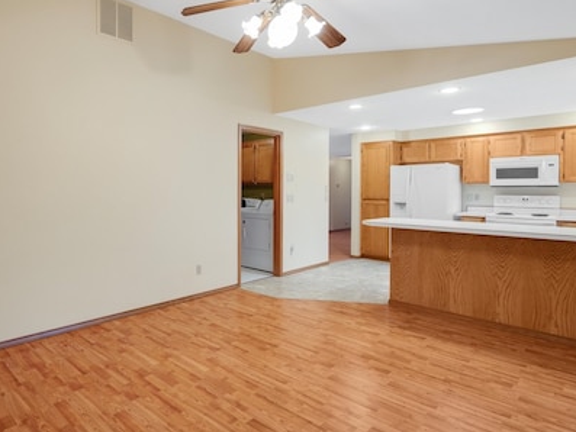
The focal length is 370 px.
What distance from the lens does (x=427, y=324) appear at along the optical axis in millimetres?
3889

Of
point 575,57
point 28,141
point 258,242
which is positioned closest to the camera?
point 28,141

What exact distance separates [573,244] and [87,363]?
12.8 feet

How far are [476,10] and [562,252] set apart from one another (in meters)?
2.09

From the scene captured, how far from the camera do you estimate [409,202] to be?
6.59 metres

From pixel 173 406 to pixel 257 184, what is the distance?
431cm

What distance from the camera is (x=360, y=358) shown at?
2.94 meters

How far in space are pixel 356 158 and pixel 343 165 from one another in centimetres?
480

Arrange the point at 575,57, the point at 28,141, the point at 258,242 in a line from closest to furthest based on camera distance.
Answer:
the point at 28,141 → the point at 575,57 → the point at 258,242

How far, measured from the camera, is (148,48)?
133 inches

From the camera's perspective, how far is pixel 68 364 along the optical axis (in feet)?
7.93

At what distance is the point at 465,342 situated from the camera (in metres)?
3.47

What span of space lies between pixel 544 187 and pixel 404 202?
1.86 meters

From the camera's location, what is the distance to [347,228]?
12014mm

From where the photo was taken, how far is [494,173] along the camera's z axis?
20.5 feet

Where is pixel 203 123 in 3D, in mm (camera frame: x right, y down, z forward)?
(-992, -1071, 4090)

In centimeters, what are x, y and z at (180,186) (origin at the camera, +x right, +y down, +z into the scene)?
(-120, -33, 387)

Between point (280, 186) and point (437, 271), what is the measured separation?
2.16 m

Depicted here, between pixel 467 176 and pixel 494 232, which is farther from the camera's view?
pixel 467 176

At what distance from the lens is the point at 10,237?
2520 millimetres

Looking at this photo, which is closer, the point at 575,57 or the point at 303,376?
the point at 303,376

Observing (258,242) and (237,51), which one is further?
(258,242)

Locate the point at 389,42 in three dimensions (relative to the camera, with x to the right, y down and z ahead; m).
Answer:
(0.94, -1.70, 3.74)
